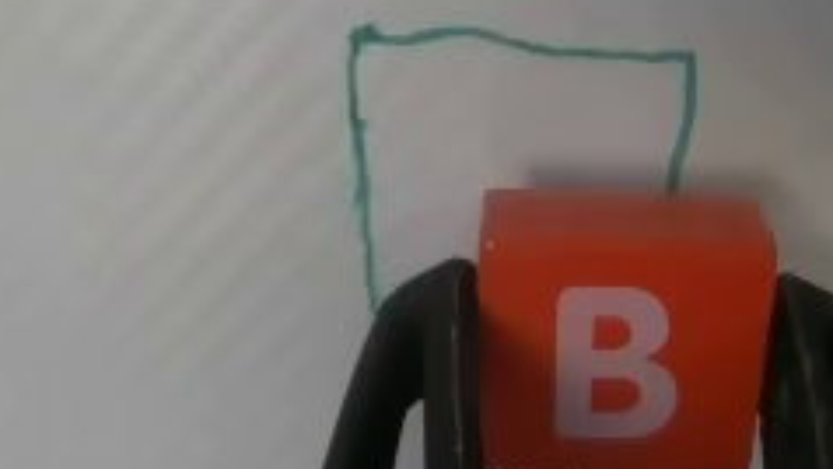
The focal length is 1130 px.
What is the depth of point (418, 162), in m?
0.137
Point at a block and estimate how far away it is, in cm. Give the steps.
Pixel: (624, 274)
Edges: (485, 334), (765, 341)
Apparent span = sqrt((765 - 485)^2 + (341 - 334)^2) = 280 px
Actual span: about 2.9 cm
Depth = focal length * actual span / apparent span = 1130 * 2.9 / 280 = 11.7 cm
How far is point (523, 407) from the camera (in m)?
0.121
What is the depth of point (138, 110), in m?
0.135
